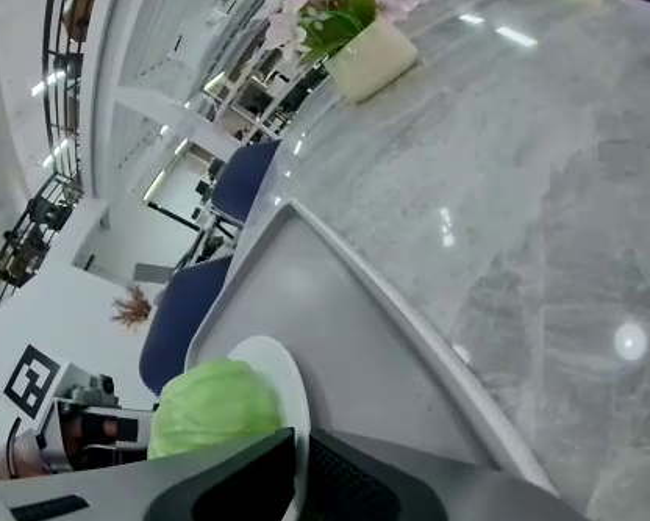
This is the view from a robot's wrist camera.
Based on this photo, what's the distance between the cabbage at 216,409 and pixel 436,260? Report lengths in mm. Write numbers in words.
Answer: One hundred fifty-nine millimetres
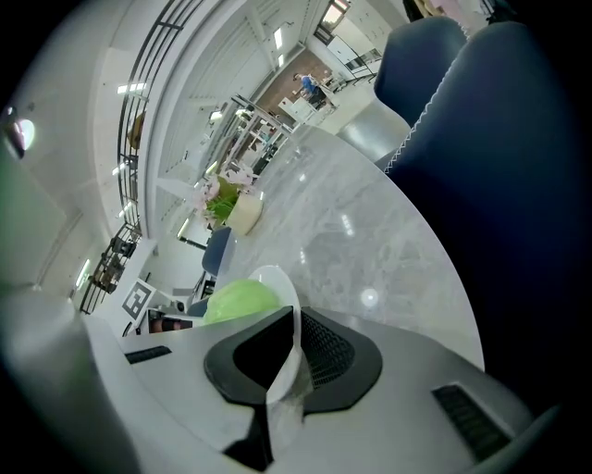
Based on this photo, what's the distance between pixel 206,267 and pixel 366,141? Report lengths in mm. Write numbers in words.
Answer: One thousand nine hundred twenty-four millimetres
